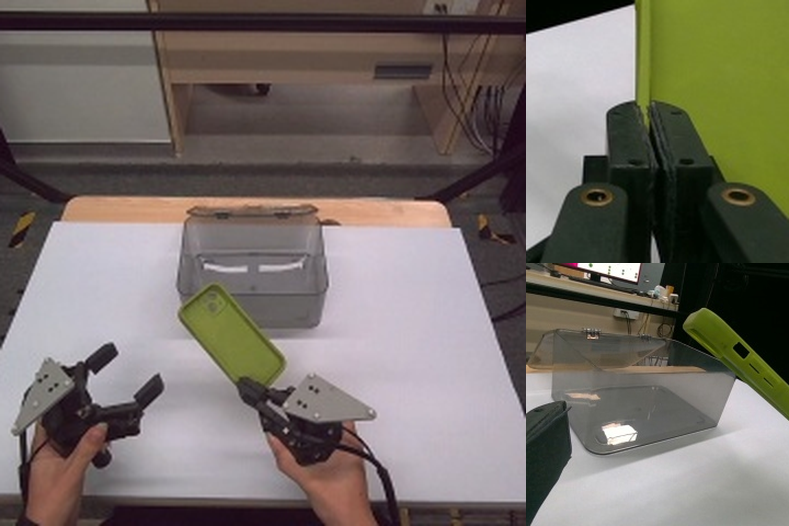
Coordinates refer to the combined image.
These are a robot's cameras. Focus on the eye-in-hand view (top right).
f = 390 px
Report the depth value at the spot at pixel x=709, y=16. Tell me briefly. About 6.3 inches.
Can you tell me whether the spot at pixel x=562, y=138 or the green phone case at x=759, y=76 is closer to the camera? Tell me briefly. the green phone case at x=759, y=76
Measure how far the spot at pixel x=562, y=138 and the green phone case at x=759, y=76 are from each other. Tell me briefly. Best guess: 7.8 inches.
